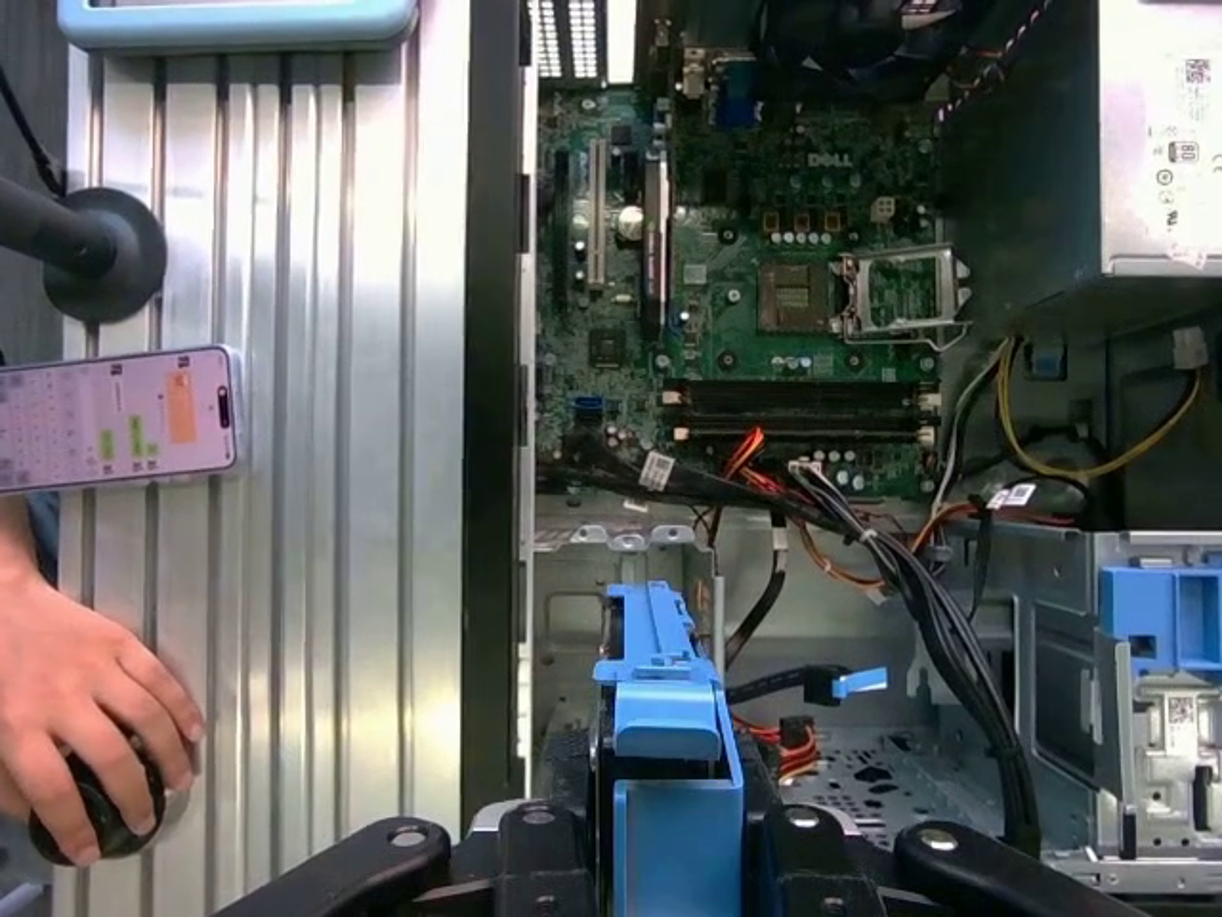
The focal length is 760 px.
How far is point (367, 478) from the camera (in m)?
0.462
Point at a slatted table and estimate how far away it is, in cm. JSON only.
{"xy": [327, 574], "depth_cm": 46.2}
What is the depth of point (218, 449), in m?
0.454
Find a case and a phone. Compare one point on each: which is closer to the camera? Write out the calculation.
Case: at (493, 383), depth ≈ 29.1 cm
Phone: at (119, 415), depth ≈ 45.6 cm
Comparison: 29.1 < 45.6
Closer to the camera: case
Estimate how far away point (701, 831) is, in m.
0.119
